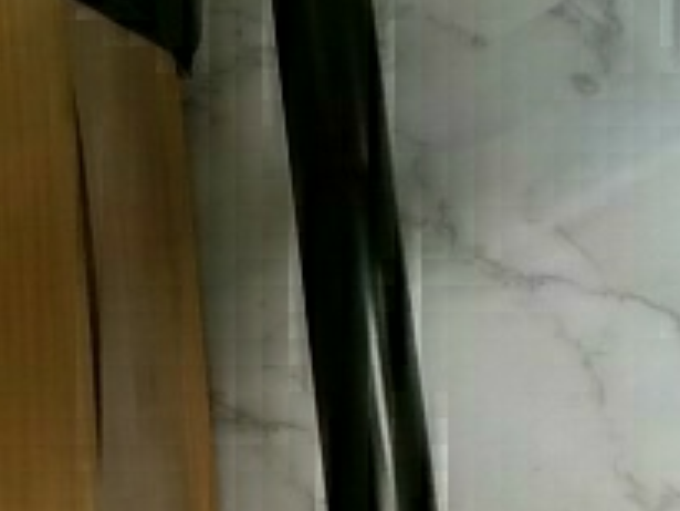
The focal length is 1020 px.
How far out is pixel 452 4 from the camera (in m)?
0.310

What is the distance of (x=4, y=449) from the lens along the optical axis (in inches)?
6.30

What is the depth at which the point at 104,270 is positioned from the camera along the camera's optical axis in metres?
0.196

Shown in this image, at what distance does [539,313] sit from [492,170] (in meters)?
0.043

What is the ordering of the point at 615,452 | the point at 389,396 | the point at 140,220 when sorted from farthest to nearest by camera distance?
the point at 615,452, the point at 140,220, the point at 389,396

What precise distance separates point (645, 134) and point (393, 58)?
0.075m

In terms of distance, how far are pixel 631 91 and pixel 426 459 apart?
148mm

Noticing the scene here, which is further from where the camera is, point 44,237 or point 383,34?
point 383,34

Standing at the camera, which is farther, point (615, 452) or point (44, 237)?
point (615, 452)

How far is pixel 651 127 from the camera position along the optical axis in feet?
0.991

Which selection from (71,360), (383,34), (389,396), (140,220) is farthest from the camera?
(383,34)

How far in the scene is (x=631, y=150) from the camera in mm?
301

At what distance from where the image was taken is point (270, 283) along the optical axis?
0.980ft

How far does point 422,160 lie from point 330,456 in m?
0.124

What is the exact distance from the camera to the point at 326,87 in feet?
0.696

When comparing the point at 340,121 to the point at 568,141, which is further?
the point at 568,141

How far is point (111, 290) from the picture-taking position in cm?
19.9

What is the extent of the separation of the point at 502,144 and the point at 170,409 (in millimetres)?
127

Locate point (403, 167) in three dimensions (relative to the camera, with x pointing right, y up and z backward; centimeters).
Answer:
(1.8, 2.6, -30.3)

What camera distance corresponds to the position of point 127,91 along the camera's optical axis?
0.224m

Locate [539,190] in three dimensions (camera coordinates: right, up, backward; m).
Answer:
(0.056, 0.018, -0.300)

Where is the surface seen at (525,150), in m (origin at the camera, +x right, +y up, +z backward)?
(0.053, 0.030, -0.302)
